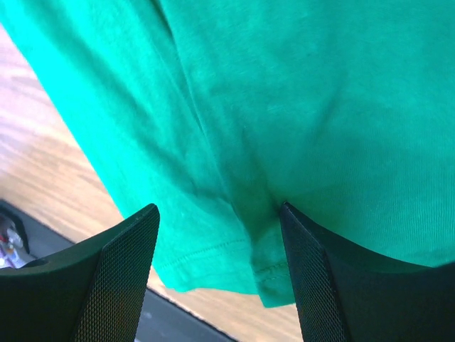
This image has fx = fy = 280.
gripper approach distance the green fabric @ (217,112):
0.032 m
